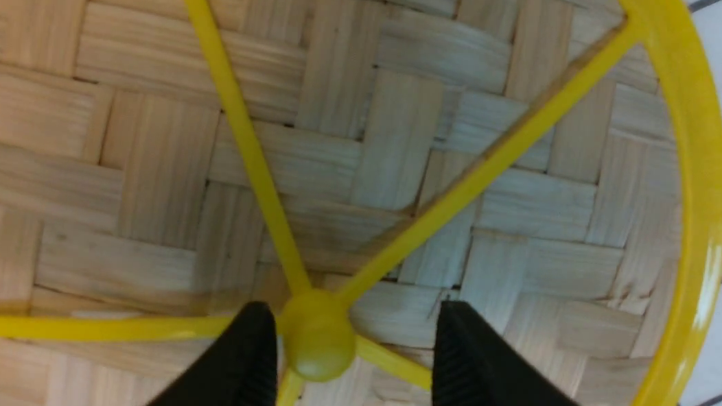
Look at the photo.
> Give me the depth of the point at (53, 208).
It's roughly 12.7 cm from the lens.
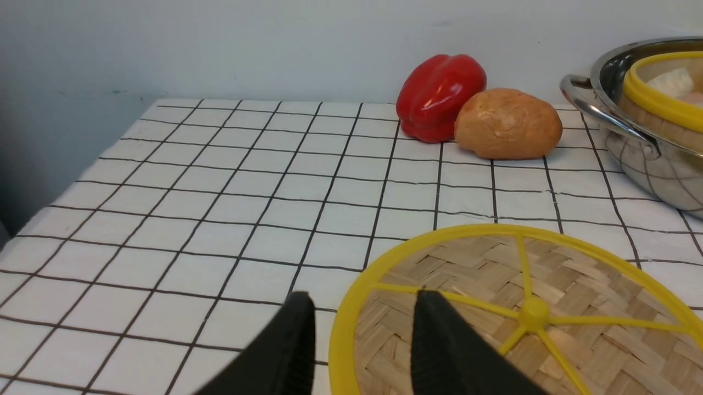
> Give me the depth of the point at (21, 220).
It's roughly 80.9 cm from the lens.
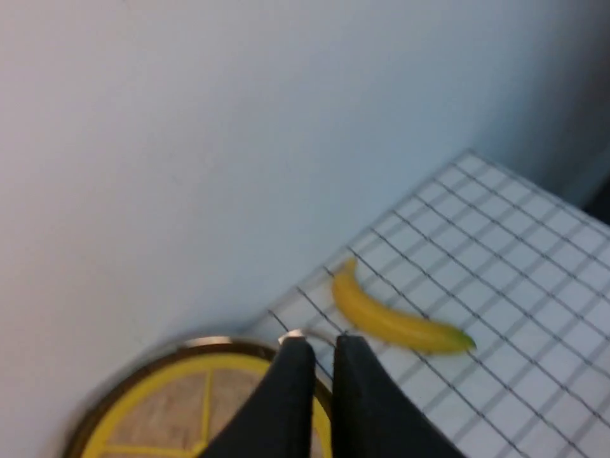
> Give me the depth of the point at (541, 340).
It's roughly 66.5 cm from the lens.
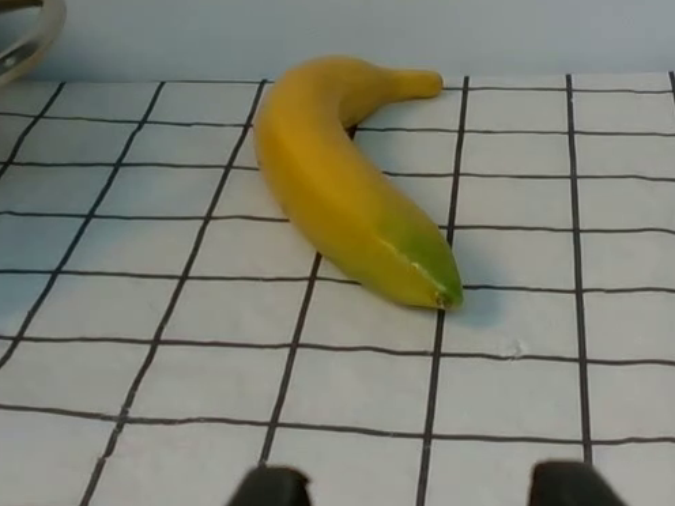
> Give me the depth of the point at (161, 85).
It's roughly 58.8 cm from the lens.
